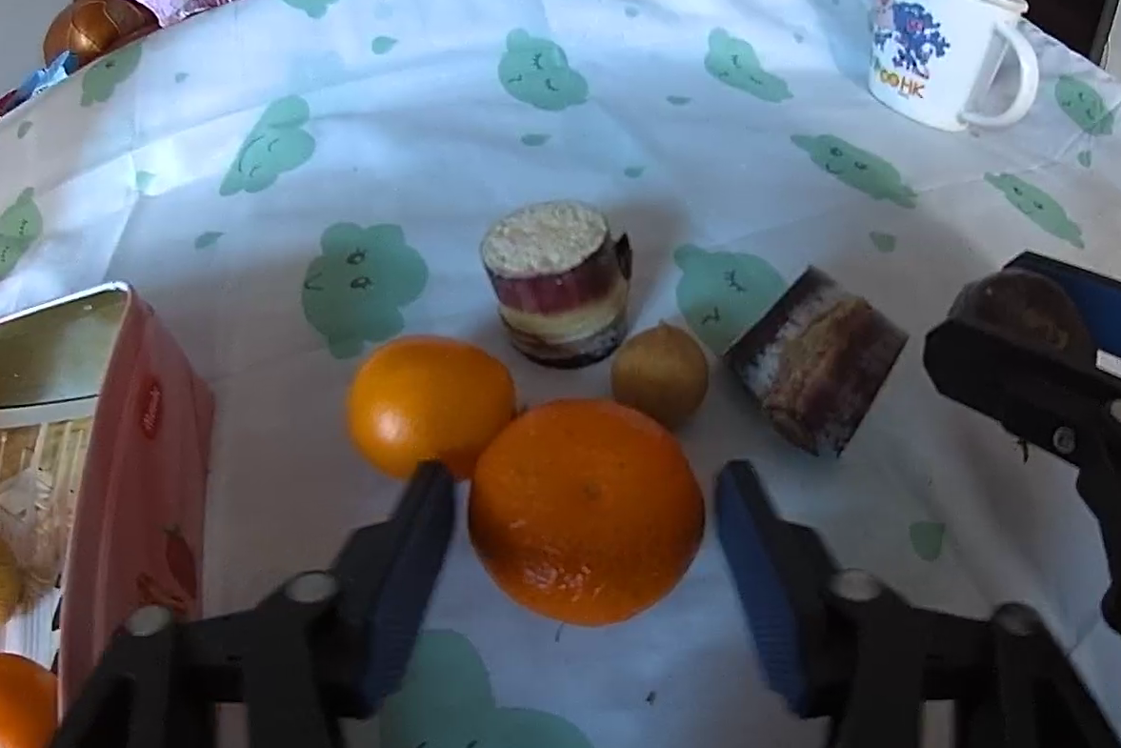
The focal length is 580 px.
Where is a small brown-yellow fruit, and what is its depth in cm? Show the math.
Pixel: (660, 381)
Endpoints: (620, 349), (706, 395)
Size in the image = √((706 - 620)² + (395 - 349)²) = 98 px
Physical size ≈ 2.5 cm
Depth = focal length × physical size / size in the image = 580 × 2.5 / 98 = 14.8 cm
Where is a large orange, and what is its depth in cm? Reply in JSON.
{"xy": [589, 512], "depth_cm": 9.9}
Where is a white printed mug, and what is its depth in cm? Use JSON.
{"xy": [944, 43], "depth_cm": 24.9}
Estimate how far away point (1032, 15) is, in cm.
106.2
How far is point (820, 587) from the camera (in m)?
0.07
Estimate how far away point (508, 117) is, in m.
0.26
